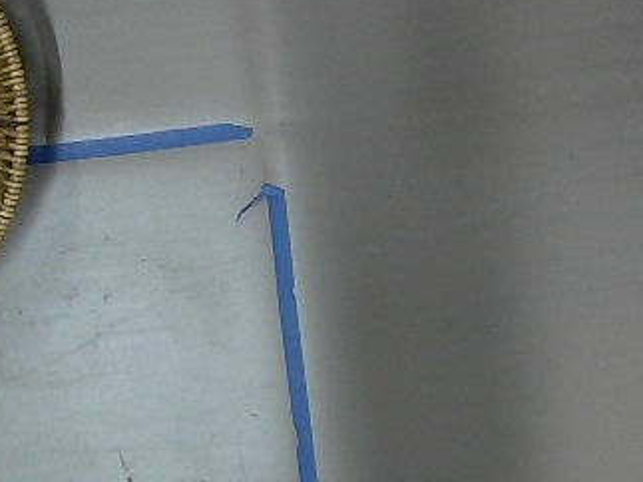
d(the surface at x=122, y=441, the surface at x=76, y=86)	197 mm
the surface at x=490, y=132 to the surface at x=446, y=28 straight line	60 mm
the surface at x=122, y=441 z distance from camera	513 mm
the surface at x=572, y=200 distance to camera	504 mm
